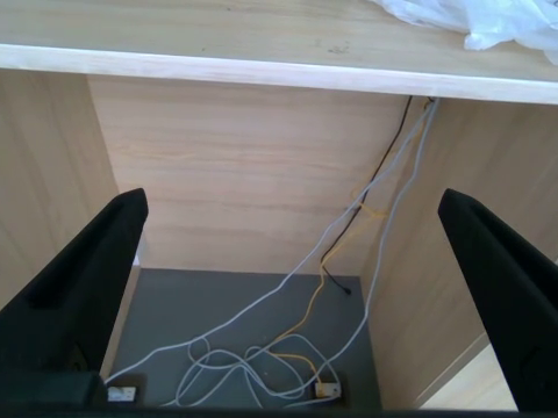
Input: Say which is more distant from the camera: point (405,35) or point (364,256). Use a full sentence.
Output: Of point (405,35) and point (364,256), the one sitting further away is point (364,256).
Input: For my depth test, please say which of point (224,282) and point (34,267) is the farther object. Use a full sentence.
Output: Between point (224,282) and point (34,267), the more distant from the lens is point (224,282).
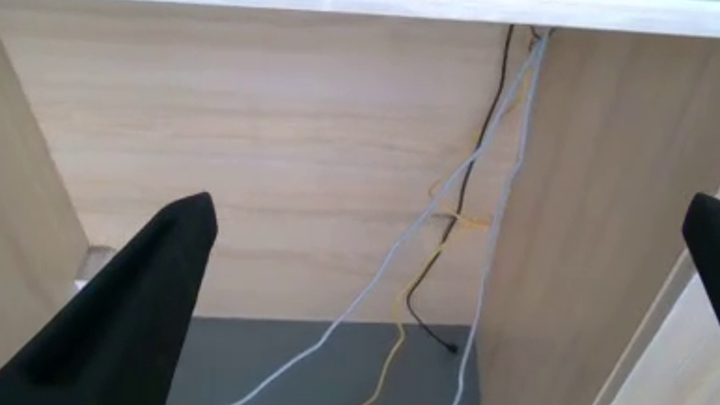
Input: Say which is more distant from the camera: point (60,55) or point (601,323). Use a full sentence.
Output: Of point (60,55) and point (601,323), the one sitting further away is point (60,55).
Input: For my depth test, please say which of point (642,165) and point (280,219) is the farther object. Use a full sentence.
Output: Between point (642,165) and point (280,219), the more distant from the lens is point (280,219).
